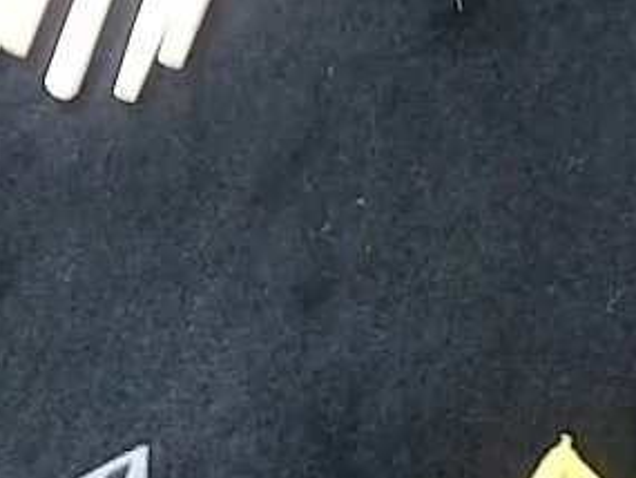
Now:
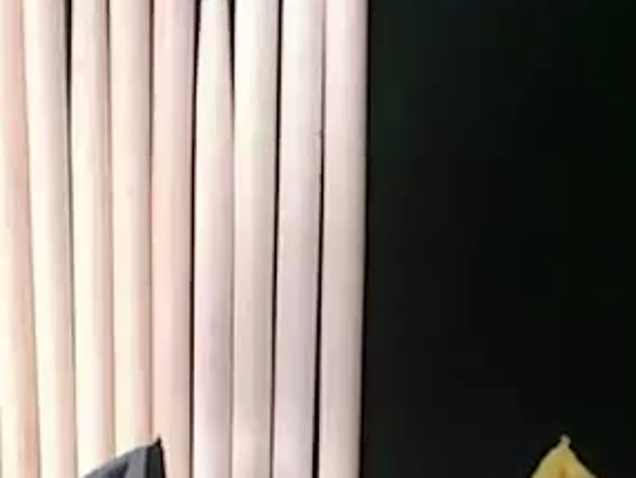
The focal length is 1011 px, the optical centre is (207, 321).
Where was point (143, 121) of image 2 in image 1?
out of view
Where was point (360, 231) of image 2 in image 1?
out of view
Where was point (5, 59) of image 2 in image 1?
out of view
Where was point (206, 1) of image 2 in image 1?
out of view
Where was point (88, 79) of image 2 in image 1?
out of view
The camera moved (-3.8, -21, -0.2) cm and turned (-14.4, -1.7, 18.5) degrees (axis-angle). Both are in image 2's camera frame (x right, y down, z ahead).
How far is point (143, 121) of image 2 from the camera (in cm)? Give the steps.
Match in image 1: out of view, so can't triangulate
Depth by eye ≈ 13.8 cm
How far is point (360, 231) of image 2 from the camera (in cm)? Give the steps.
Match in image 1: out of view, so can't triangulate
Depth by eye ≈ 13.6 cm
